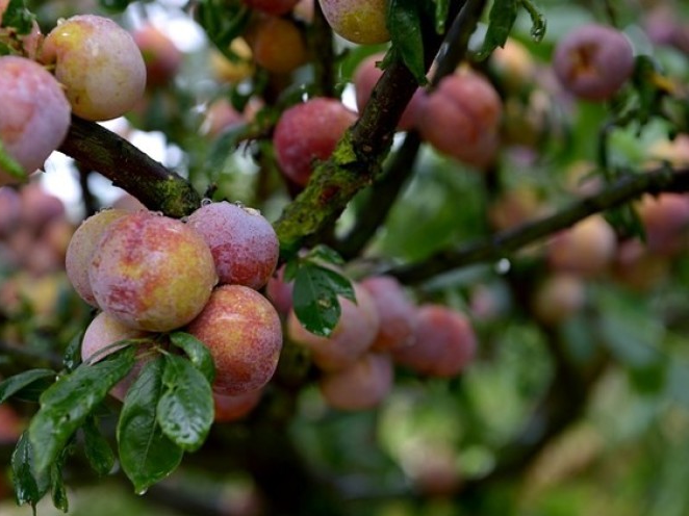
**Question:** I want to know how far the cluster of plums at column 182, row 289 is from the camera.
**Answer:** Approx. 48.5 centimeters.

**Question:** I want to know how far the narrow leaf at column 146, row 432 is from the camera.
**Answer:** Approx. 48.4 centimeters.

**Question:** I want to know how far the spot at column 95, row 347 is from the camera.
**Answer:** Approx. 50.8 centimeters.

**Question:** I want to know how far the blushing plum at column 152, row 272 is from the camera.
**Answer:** Approx. 48.1 centimeters.

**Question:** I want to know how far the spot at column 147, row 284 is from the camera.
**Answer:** Approx. 48.0 centimeters.

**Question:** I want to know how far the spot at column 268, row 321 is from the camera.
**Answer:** Approx. 49.6 centimeters.

